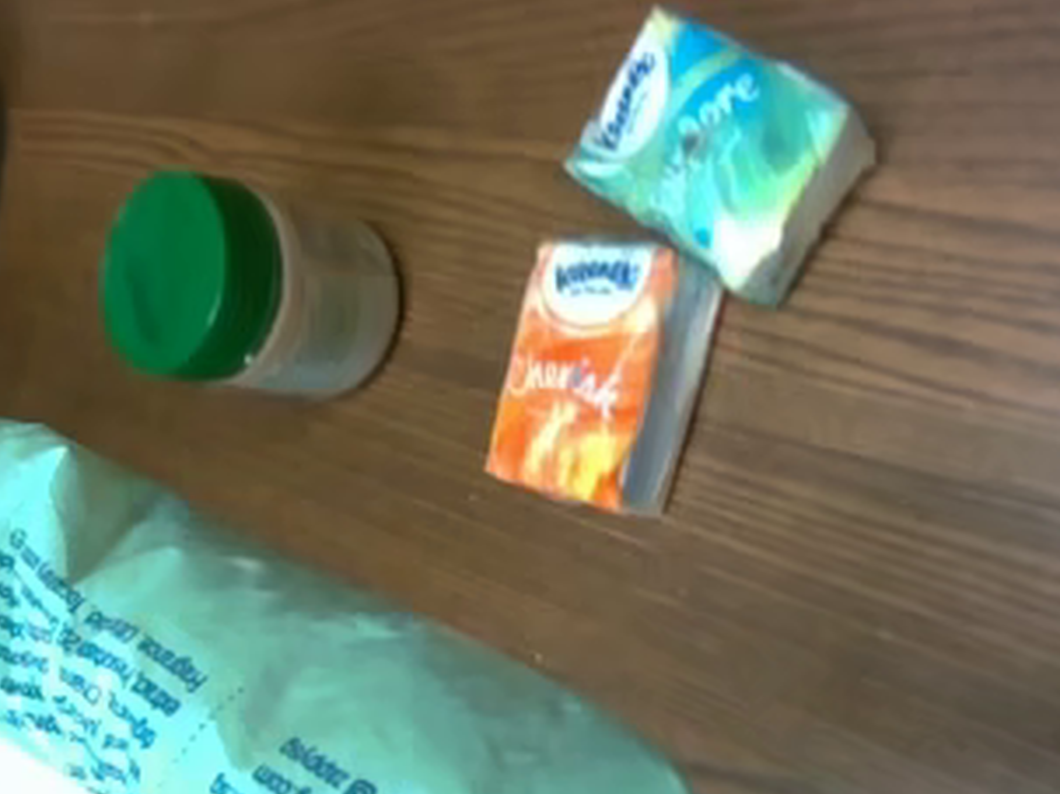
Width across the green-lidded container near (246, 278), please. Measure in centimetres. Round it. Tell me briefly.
Approximately 6 cm.
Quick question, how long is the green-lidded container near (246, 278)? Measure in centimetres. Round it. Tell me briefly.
I'd guess 10 cm.
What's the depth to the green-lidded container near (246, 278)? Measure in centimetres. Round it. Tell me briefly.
Roughly 35 cm from the viewpoint.
